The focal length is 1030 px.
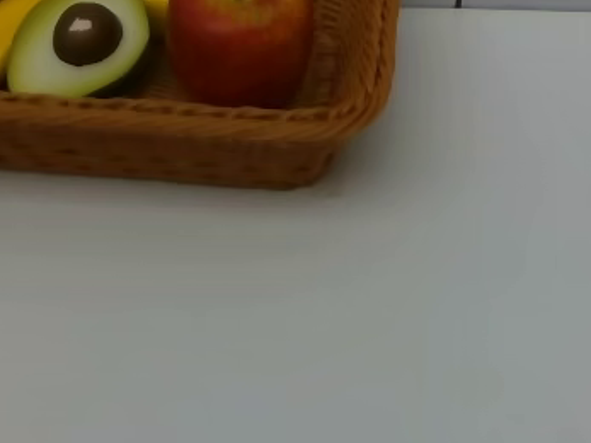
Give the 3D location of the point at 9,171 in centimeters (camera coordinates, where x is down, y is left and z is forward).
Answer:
(-2.8, 15.9, 58.1)

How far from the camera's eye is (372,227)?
55.8 centimetres

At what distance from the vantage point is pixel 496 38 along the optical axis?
2.261 feet

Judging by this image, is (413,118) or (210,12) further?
(413,118)

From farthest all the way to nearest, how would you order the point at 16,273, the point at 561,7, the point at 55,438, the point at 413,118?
1. the point at 561,7
2. the point at 413,118
3. the point at 16,273
4. the point at 55,438

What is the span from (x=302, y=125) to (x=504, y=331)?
0.142m

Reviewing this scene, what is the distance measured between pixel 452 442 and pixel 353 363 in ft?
0.199

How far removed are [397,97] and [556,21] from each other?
0.462ft

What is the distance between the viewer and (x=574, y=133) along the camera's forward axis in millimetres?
621

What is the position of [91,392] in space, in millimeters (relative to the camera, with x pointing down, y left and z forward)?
(79, 94, 473)

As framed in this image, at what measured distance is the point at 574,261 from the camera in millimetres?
544

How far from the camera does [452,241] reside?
1.813 ft

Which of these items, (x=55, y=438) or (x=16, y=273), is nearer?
(x=55, y=438)

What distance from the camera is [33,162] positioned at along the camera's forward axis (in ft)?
1.875

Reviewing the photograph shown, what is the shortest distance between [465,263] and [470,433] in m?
0.107

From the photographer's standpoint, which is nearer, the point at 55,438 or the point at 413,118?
the point at 55,438

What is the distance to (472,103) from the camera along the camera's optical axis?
639 mm

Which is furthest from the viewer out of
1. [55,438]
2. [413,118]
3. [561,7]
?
[561,7]

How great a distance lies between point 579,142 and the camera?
24.23 inches

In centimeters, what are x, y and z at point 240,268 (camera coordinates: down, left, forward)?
(2.4, 2.8, 53.3)

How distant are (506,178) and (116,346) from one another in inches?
9.51

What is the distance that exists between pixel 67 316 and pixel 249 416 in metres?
0.108

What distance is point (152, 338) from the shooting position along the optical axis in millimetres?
498
